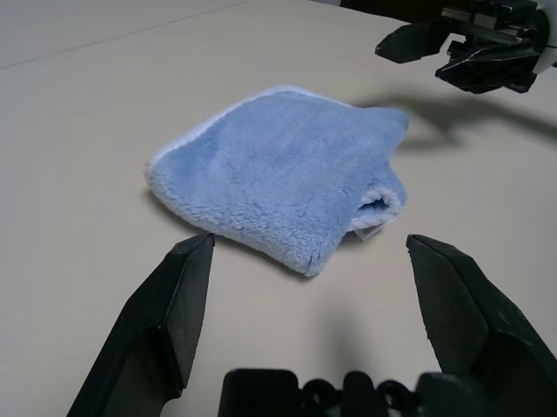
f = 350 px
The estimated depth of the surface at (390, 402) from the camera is 6 centimetres.
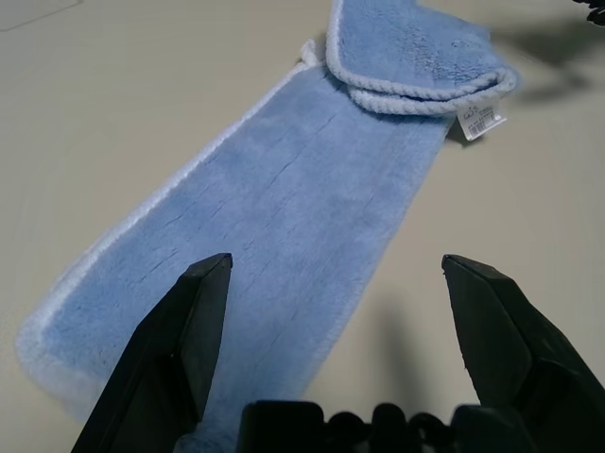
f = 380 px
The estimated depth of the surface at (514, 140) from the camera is 23 centimetres.
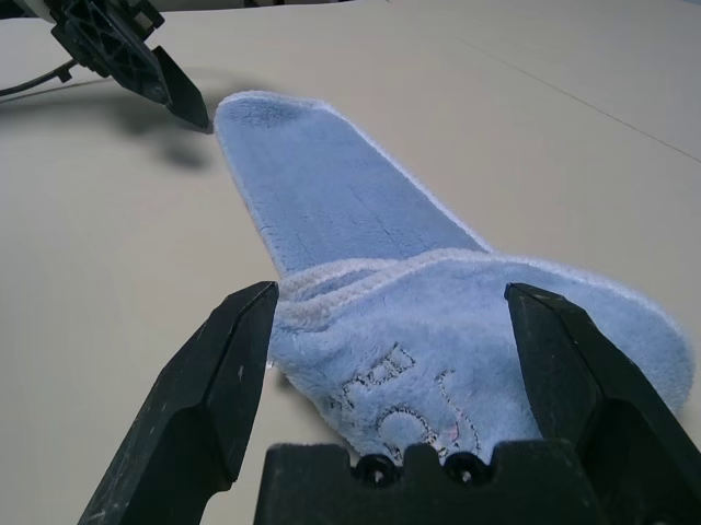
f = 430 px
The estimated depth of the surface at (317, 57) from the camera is 50 centimetres.
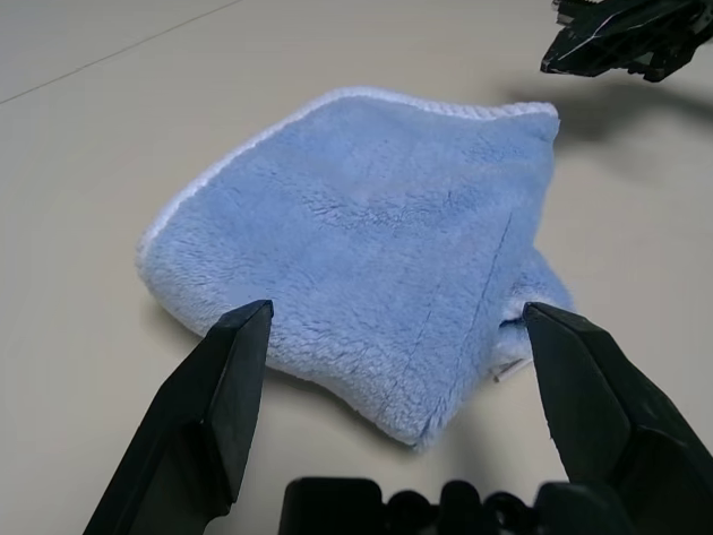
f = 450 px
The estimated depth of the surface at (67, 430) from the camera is 16 centimetres.
